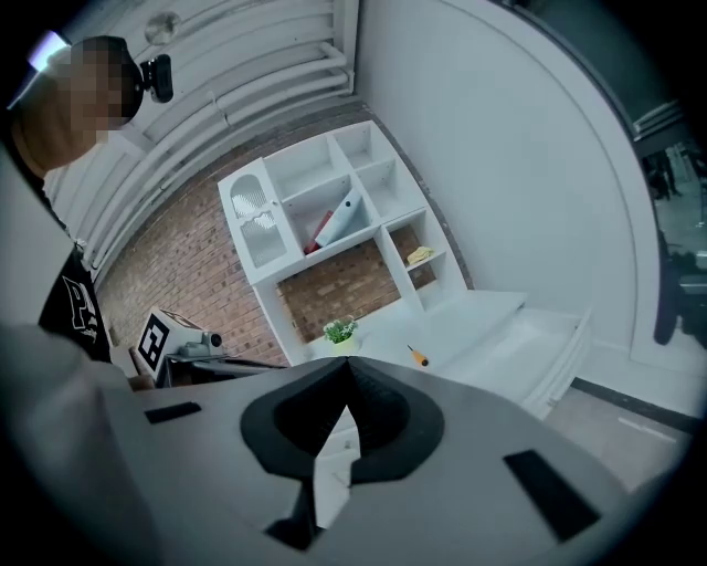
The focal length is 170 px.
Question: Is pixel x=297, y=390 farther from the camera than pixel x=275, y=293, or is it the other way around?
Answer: Farther: pixel x=275, y=293

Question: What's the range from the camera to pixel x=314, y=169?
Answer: Maybe 99.4 centimeters.

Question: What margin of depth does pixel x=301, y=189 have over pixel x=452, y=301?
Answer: Roughly 21.5 centimeters.

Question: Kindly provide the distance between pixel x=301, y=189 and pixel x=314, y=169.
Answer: Approximately 17.3 centimeters.

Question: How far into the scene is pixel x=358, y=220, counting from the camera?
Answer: It's roughly 94.7 centimeters from the lens.

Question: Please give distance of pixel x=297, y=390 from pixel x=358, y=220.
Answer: ~96.6 centimeters

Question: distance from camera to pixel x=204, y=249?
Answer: Somewhere near 103.1 centimeters.

